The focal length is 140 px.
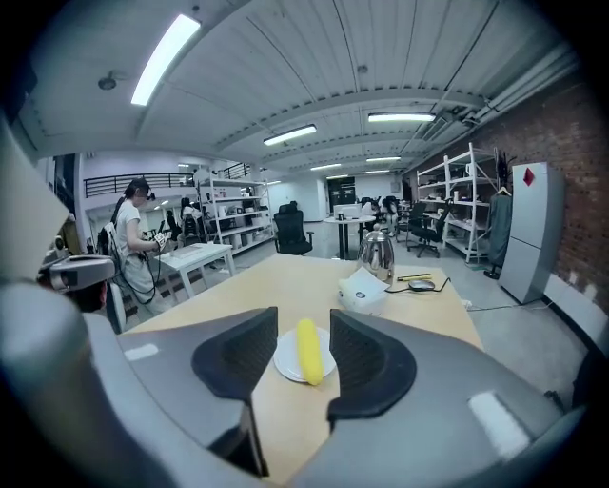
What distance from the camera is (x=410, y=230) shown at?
2559 millimetres

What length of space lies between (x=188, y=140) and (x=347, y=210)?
3680 millimetres

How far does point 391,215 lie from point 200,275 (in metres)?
4.911

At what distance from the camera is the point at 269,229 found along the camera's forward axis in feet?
14.969

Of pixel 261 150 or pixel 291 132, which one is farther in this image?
pixel 261 150

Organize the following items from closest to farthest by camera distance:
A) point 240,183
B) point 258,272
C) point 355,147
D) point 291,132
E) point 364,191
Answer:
point 258,272 < point 291,132 < point 240,183 < point 355,147 < point 364,191

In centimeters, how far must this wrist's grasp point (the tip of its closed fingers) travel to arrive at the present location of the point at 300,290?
49.1

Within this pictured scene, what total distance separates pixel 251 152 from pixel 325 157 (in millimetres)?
2551

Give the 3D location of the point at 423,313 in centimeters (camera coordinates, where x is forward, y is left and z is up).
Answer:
(33.4, -36.4, -22.9)

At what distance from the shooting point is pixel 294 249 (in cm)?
219.9

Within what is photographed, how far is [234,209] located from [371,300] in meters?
3.698

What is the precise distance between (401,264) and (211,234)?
3.957 metres

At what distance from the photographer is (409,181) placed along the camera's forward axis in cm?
407.2

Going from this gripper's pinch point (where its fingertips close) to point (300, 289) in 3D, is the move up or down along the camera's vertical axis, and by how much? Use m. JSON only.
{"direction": "down", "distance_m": 0.158}

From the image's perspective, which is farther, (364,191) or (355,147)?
(364,191)

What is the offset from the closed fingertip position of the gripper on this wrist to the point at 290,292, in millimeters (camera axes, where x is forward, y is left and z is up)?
(455, 49, -166)

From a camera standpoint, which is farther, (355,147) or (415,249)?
(355,147)

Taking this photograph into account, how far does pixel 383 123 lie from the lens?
2535 mm

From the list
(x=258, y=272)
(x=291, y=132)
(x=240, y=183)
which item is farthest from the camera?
(x=240, y=183)

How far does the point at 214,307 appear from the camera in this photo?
18.62 inches

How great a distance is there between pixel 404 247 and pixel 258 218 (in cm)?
383.9

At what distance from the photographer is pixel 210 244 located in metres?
1.282

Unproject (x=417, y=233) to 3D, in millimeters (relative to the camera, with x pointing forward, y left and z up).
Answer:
(2325, -2143, 81)

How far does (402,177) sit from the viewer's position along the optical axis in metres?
4.292

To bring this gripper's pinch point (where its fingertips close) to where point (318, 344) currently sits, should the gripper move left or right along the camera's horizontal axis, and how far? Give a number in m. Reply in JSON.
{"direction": "right", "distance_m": 0.038}

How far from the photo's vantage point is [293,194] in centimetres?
544.5

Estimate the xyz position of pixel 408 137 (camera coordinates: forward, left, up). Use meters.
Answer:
(2.830, -2.745, 2.649)
